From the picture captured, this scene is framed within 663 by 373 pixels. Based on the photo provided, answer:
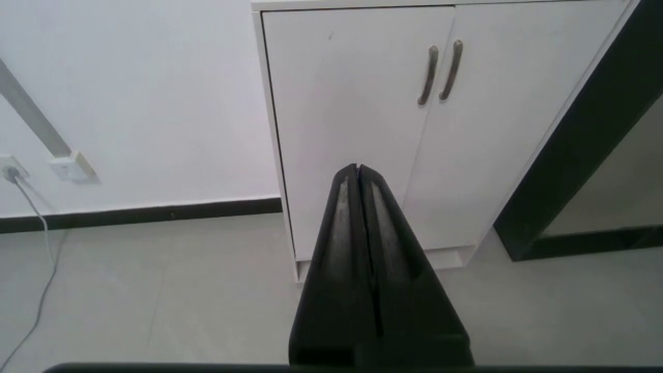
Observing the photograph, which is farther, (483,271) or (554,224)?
(483,271)

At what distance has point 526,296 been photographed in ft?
3.764

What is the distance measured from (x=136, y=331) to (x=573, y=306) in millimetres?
1423

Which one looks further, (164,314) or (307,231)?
(164,314)

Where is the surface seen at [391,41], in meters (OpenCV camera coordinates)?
(0.096, -0.225, 0.519)

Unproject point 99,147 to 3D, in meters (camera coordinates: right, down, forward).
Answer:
(-0.682, -0.123, 1.011)

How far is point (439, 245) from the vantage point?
105.1 centimetres

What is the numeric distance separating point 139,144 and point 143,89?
0.198 metres

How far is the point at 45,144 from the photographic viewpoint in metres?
0.954

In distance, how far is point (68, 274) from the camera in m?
1.161

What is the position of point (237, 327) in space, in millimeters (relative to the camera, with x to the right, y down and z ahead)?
(-284, 436, 1063)

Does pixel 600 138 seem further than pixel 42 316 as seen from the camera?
No

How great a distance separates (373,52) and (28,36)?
0.797 m

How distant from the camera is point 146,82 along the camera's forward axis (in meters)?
0.875

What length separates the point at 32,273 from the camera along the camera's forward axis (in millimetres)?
1163

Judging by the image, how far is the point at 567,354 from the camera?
1028mm

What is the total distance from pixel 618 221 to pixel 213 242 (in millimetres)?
1369

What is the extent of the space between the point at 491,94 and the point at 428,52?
0.581 feet

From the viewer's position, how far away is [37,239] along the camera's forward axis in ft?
4.070

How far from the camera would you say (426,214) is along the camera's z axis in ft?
2.988

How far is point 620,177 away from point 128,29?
128.3 cm

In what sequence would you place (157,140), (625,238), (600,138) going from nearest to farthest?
(600,138) → (157,140) → (625,238)

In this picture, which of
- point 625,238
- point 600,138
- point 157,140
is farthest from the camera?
point 625,238
